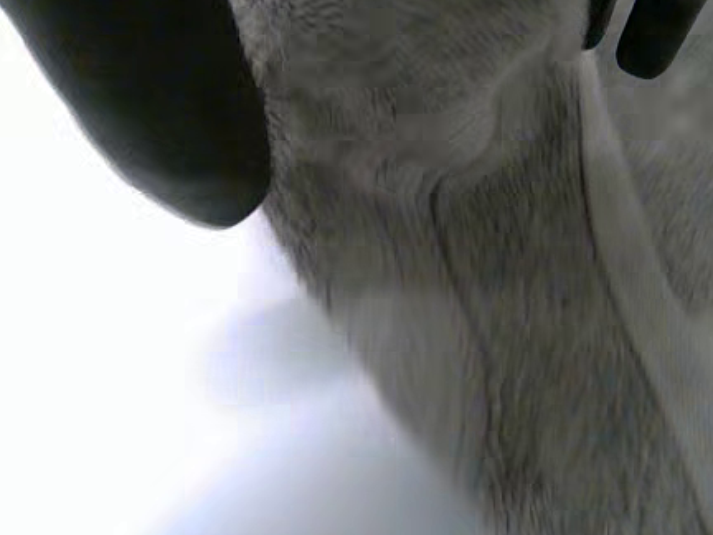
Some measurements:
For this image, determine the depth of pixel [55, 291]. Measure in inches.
Maybe 8.4 inches.
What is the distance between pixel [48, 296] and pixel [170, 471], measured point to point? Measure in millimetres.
That's roughly 70 millimetres.
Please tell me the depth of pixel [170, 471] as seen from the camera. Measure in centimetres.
Roughly 19.4 centimetres from the viewpoint.
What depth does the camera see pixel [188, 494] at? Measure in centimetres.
That's 19.1 centimetres.
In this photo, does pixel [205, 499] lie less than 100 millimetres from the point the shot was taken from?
nope
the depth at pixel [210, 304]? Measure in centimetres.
21.2 centimetres.
